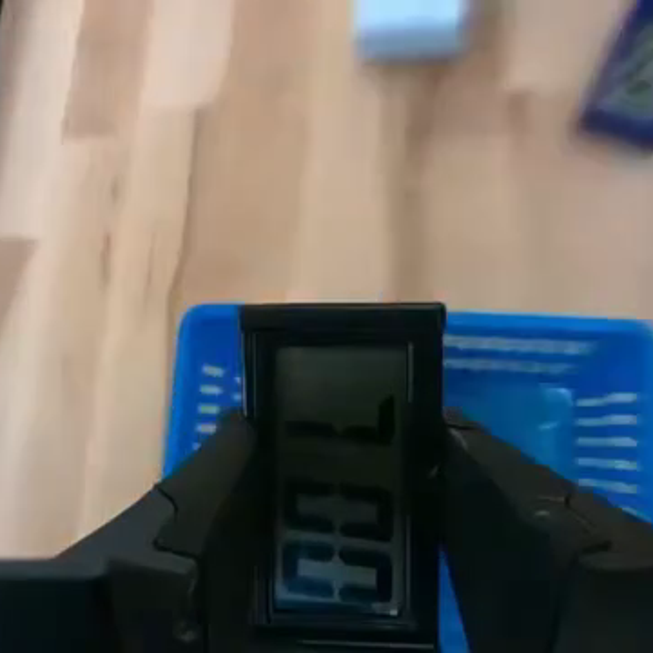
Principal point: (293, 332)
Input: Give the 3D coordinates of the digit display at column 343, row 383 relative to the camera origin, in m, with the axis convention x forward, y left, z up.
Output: (0.096, -0.008, -0.008)
